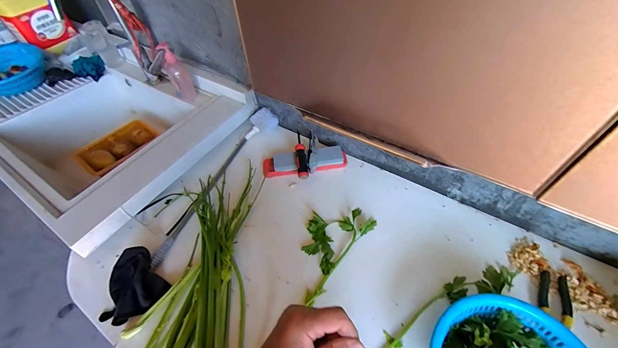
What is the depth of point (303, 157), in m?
0.768
